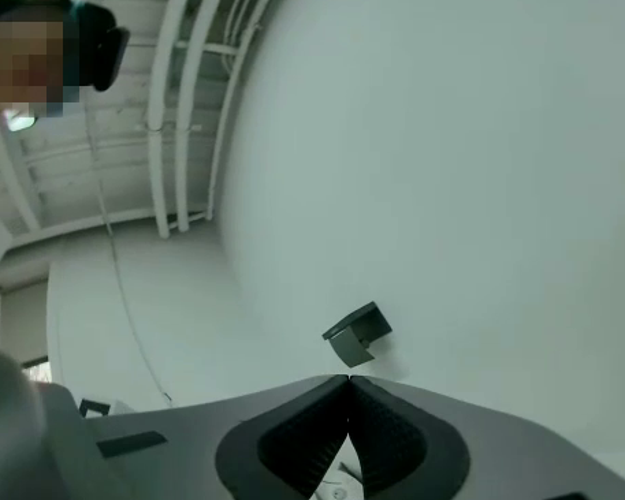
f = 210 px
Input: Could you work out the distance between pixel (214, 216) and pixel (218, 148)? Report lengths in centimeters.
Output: 71.8 cm
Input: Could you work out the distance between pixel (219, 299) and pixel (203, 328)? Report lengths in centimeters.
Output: 25.3 cm
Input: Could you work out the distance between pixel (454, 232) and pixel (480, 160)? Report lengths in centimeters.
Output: 14.9 cm
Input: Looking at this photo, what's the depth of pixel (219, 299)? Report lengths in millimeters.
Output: 1531 mm
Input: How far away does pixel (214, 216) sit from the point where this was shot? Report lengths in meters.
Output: 1.916 m
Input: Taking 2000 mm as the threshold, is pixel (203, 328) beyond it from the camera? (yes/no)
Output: no
